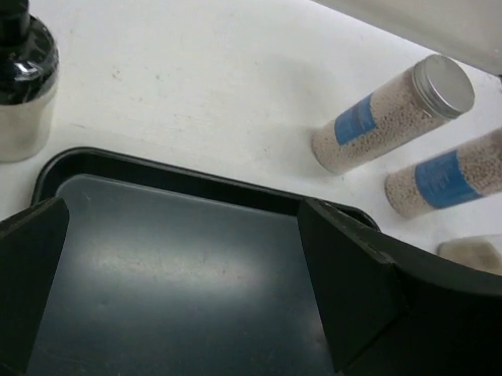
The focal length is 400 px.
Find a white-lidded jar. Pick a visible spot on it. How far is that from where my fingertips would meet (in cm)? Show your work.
Where the fingertips would meet: pixel (181, 207), depth ~ 14.9 cm
White-lidded jar: pixel (428, 96), depth ~ 32.3 cm
Forward = object depth - fingertip depth = 32.3 - 14.9 = 17.4 cm
Right of the fingertips ~ 19.8 cm
Down from the fingertips ~ -7.2 cm
Distance = sqrt(forward**2 + right**2 + down**2) = sqrt(17.4**2 + 19.8**2 + (-7.2)**2) = 27.3 cm
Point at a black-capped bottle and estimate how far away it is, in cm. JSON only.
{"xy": [3, 50], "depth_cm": 21.5}
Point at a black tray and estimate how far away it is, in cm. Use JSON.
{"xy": [182, 299], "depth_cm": 32.5}
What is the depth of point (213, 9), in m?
0.47
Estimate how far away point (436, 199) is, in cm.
42.0
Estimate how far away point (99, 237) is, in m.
0.32
